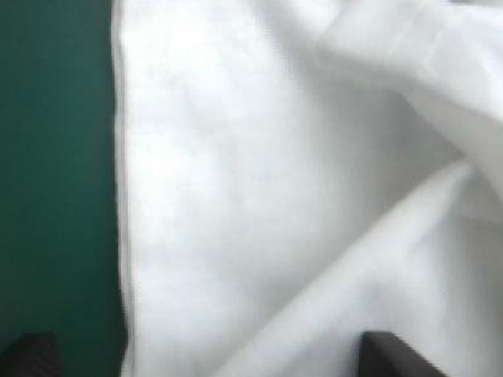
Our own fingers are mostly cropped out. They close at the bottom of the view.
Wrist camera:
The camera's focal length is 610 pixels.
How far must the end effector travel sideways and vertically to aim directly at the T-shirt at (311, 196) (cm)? right 2.1; up 3.0
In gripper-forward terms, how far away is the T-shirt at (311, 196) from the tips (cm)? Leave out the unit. 2.0
